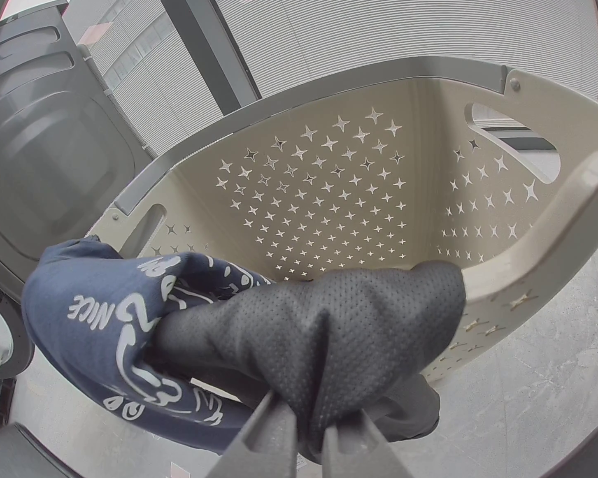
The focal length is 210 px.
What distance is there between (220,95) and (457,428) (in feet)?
2.900

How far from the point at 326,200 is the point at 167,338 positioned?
27.6 cm

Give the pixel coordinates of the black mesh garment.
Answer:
(336, 321)

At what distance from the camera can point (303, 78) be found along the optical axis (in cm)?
60.4

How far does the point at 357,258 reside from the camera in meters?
0.396

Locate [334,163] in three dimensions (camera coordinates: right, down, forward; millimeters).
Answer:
(46, -100, 271)

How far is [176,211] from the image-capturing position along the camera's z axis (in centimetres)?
27.0

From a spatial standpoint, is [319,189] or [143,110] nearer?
[319,189]

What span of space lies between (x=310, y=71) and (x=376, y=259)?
2.018ft

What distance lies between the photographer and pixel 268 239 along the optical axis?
37.0 cm

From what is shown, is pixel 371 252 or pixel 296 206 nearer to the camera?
pixel 296 206

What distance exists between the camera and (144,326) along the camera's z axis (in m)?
0.063

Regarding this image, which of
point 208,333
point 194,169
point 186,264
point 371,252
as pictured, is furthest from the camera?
point 371,252

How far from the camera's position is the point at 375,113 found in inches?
8.76

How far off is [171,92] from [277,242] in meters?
0.753

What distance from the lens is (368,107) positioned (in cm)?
21.9

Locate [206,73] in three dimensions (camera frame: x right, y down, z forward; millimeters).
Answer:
(-258, -469, 489)

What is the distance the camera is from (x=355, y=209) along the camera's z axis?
318 millimetres
